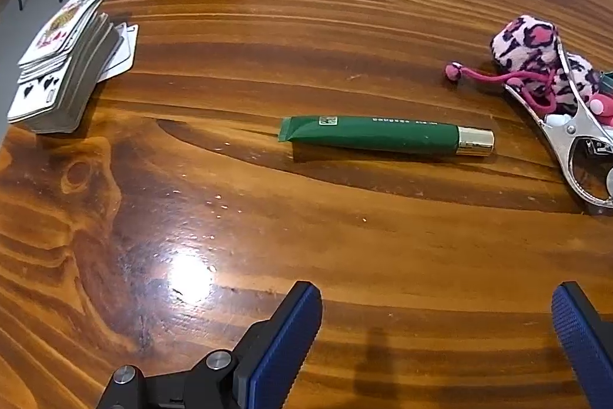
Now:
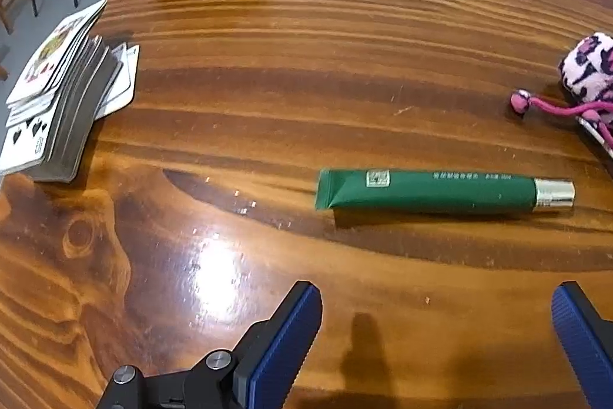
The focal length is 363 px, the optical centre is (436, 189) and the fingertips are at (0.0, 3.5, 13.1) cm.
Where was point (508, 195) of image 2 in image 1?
[434, 137]
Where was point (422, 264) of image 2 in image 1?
[362, 192]
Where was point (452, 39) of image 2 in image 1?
[401, 24]
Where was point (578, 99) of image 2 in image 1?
[505, 69]
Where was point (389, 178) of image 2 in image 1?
[337, 120]
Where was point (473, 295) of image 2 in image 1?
[403, 218]
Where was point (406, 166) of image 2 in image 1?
[352, 114]
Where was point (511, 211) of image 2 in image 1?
[438, 152]
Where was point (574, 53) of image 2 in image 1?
[502, 32]
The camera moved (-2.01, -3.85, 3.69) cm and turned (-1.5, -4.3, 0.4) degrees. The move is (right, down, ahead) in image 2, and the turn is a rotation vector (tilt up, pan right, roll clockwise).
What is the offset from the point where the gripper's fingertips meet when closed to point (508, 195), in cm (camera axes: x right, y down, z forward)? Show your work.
Match in image 1: (434, 137)
Lens distortion: small
Corrected for the turn = (434, 137) rotated by (1.5, 4.3, -0.4) degrees = (461, 127)
Shift in y = 127 - 195 = -68 px
Pixels from centre = 127 - 189 = -62 px
Depth = (focal length * move down - pixels from centre * move ahead) / shift = (363 * (-3.85) - (-62) * 3.69) / (-68) = (-1397.55 - (-228.78)) / (-68) = -1168.77 / (-68) = 17.2 cm
Right of the camera = (x - centre x) * depth / focal length = (508 - 436) * 17.2 / 363 = 3.4 cm
Down from the camera = (y - centre y) * depth / focal length = (195 - 189) * 17.2 / 363 = 0.3 cm
From the fingertips = (right, down, depth) - fingertips = (3.4, 0.3, 17.2) - (0.0, 3.5, 13.1) = (3.4, -3.2, 4.1) cm
Between the fingers? no
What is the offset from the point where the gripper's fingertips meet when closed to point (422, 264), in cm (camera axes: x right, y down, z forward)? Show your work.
Match in image 1: (362, 192)
Lens distortion: small
Corrected for the turn = (362, 192) rotated by (1.5, 4.3, -0.4) degrees = (390, 183)
Shift in y = 183 - 264 = -81 px
Pixels from centre = 183 - 189 = -6 px
Depth = (focal length * move down - pixels from centre * move ahead) / shift = (363 * (-3.85) - (-6) * 3.69) / (-81) = (-1397.55 - (-22.14)) / (-81) = -1375.41 / (-81) = 17.0 cm
Right of the camera = (x - centre x) * depth / focal length = (422 - 436) * 17.0 / 363 = -0.7 cm
Down from the camera = (y - centre y) * depth / focal length = (264 - 189) * 17.0 / 363 = 3.5 cm
From the fingertips = (right, down, depth) - fingertips = (-0.7, 3.5, 17.0) - (0.0, 3.5, 13.1) = (-0.7, 0.0, 3.9) cm
Between the fingers? no
